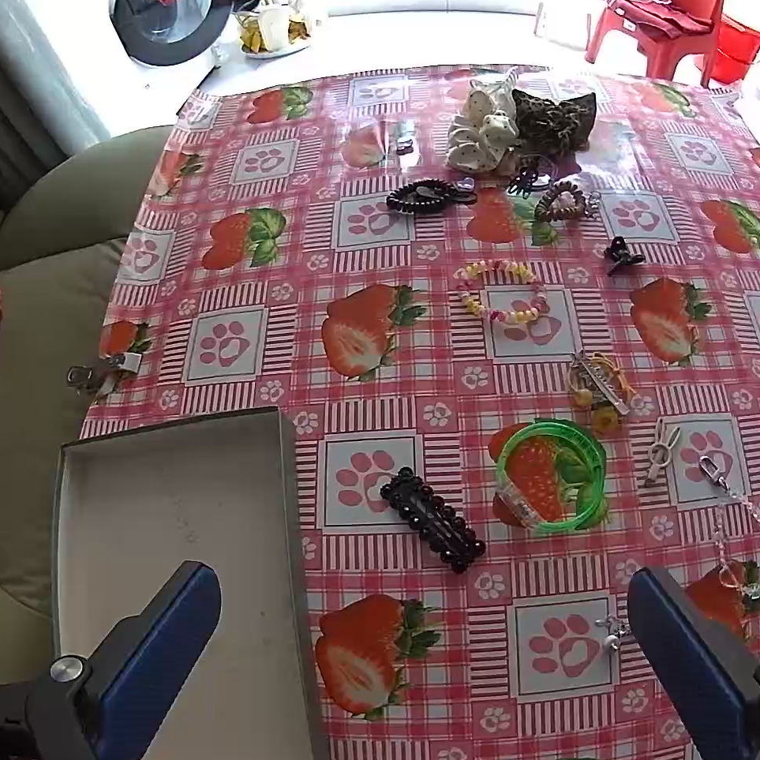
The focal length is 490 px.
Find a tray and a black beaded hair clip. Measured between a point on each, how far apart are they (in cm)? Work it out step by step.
Tray: pixel (145, 501), depth ≈ 33.5 cm
Black beaded hair clip: pixel (425, 512), depth ≈ 32.1 cm
Gap across the image ≈ 21.8 cm
Depth gap = 33.5 - 32.1 = 1.4 cm
Total distance = √(gap across the image² + depth gap²) = √(21.8² + 1.4²) = 21.8 cm
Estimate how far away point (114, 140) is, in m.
0.59
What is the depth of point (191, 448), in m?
0.35
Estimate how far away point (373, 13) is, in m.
1.65
